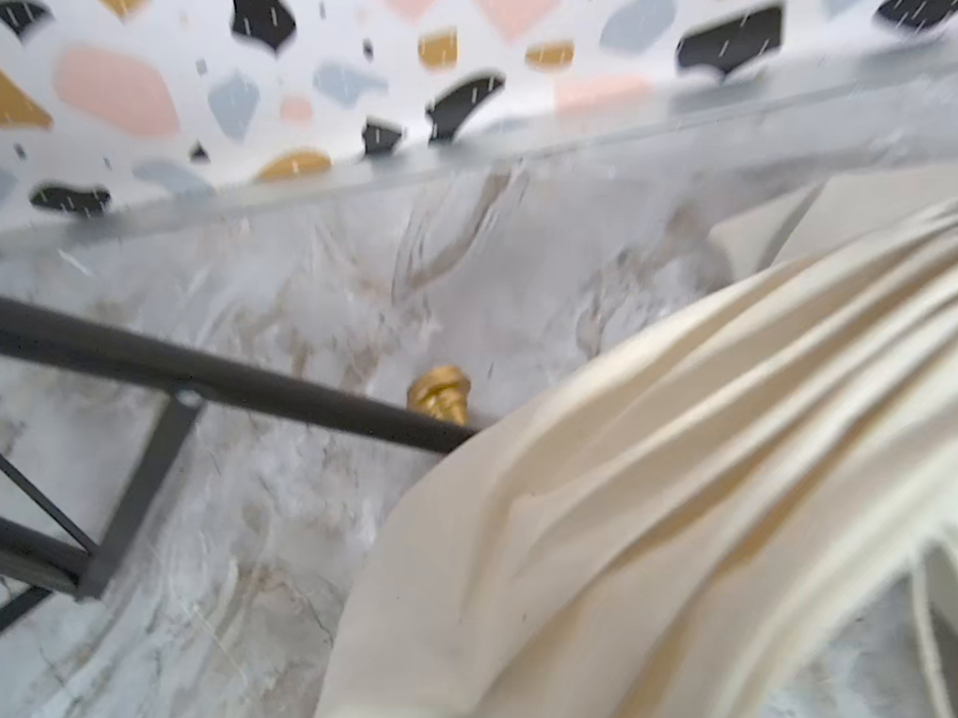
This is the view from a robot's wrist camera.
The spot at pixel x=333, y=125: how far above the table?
roughly 0.027 m
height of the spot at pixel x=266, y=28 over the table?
roughly 0.083 m
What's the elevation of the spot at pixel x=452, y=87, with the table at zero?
roughly 0.031 m
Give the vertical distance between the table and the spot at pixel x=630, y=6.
roughly 0.049 m
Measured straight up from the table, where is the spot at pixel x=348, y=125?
roughly 0.025 m
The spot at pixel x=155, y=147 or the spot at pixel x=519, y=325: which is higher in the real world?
the spot at pixel x=155, y=147
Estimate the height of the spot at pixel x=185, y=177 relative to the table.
roughly 0.018 m
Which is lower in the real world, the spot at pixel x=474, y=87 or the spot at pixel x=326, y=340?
the spot at pixel x=326, y=340
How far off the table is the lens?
roughly 0.280 m
